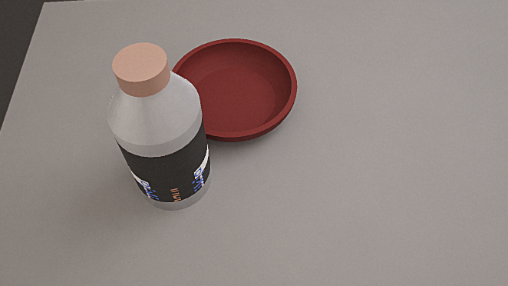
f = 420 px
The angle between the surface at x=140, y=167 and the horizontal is 90°.
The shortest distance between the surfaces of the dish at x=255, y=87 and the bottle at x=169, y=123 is 0.2 in.
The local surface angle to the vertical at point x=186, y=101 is 32°.
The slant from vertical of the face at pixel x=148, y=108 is 32°.
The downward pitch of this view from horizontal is 57°.
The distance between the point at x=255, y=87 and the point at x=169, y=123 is 6.2 in.
